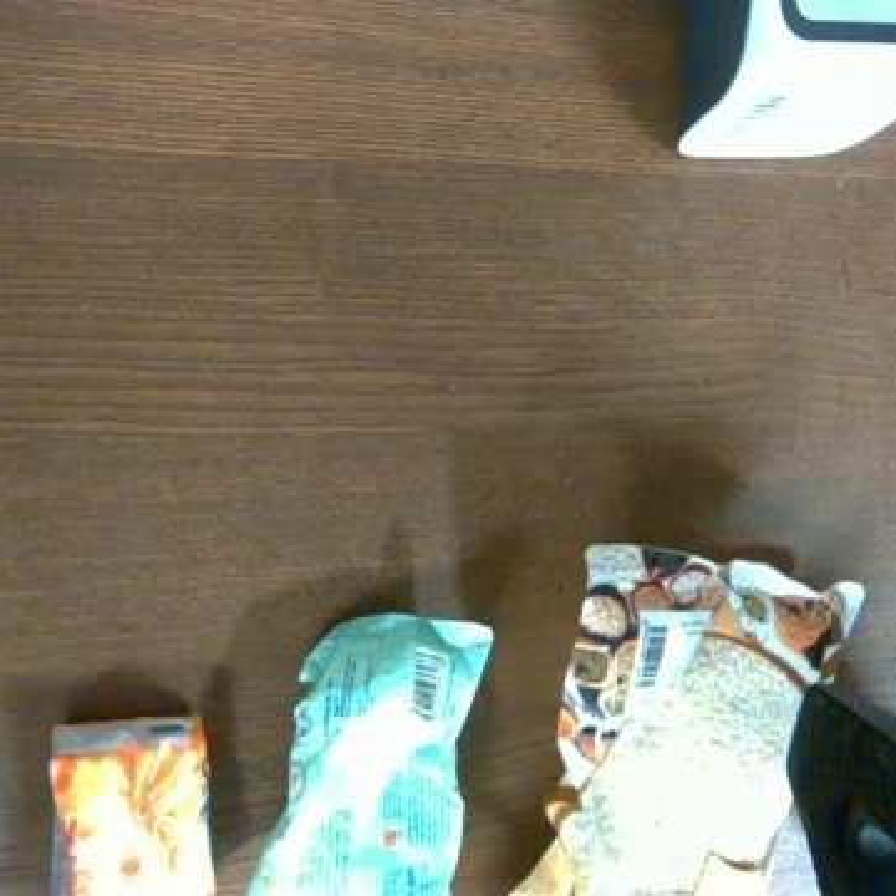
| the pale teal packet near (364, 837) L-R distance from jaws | 12 millimetres left |
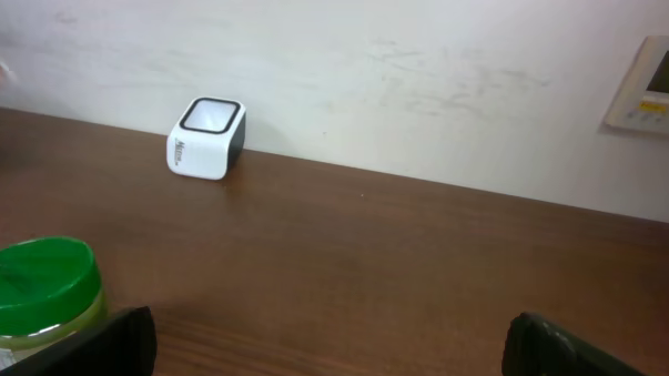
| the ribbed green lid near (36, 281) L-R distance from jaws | 176 millimetres left |
